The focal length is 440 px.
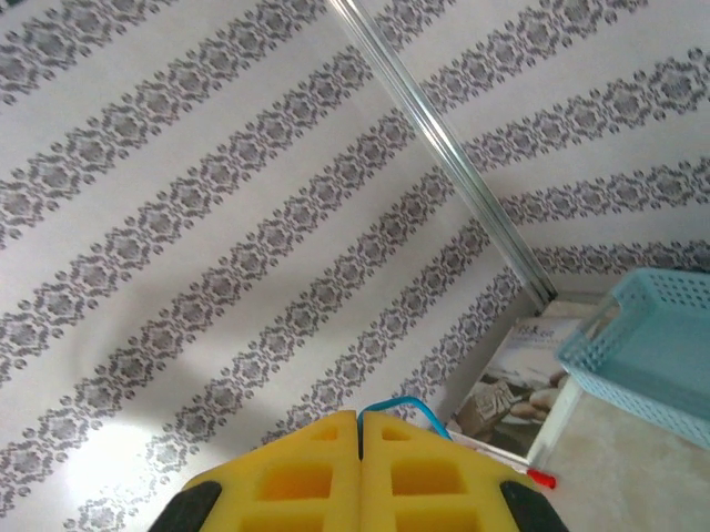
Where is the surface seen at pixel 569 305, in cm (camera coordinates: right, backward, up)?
(42.8, -86.6, -6.9)

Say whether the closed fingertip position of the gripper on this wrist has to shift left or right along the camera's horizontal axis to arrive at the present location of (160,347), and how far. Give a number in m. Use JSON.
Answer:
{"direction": "left", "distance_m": 0.301}

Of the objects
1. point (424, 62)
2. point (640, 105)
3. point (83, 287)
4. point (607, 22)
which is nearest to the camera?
point (607, 22)

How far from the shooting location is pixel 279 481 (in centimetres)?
7.1

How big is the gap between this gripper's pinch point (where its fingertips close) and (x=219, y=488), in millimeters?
38

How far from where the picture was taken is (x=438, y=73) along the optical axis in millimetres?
742

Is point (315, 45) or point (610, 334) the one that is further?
point (315, 45)

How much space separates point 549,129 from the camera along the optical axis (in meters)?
0.665

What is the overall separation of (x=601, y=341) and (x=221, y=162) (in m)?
0.663

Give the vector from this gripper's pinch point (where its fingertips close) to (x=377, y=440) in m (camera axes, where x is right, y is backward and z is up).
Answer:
(0.003, 0.017, 0.006)

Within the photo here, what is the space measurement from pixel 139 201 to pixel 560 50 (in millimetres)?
626

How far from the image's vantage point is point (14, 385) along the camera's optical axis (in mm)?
596

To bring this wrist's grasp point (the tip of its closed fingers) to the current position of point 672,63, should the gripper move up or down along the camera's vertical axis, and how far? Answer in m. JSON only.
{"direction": "up", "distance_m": 0.269}

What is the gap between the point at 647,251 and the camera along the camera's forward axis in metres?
0.694

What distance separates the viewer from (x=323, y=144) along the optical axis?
2.501 feet

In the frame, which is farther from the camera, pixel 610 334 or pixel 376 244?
pixel 376 244

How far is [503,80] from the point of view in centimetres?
66.1

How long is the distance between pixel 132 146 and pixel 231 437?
1.575ft

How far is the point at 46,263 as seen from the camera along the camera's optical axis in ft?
1.983

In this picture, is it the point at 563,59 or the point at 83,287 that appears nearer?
the point at 563,59

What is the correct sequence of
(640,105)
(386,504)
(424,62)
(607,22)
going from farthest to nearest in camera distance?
(424,62), (640,105), (607,22), (386,504)

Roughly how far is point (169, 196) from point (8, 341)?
294 mm

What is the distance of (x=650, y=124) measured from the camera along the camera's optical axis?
0.551 metres

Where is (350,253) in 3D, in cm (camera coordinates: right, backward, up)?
(-1.0, -78.9, 3.1)

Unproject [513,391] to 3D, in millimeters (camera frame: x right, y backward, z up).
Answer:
(262, -722, -201)

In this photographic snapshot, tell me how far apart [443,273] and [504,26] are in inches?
17.29

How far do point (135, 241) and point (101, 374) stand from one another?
0.202 meters
